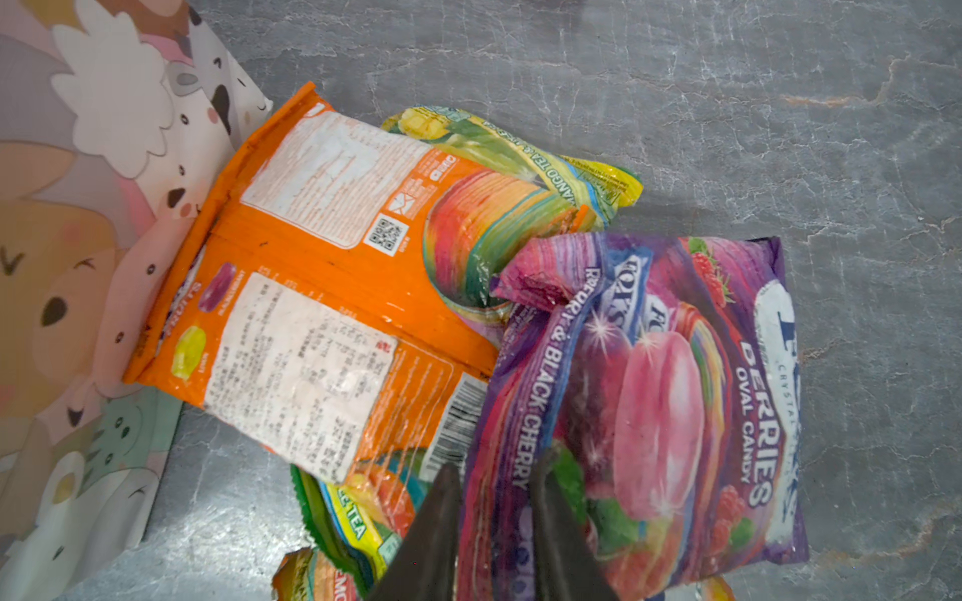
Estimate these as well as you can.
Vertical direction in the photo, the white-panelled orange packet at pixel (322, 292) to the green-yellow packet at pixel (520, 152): up.
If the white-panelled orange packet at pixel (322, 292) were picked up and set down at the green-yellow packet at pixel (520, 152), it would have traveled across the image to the right.
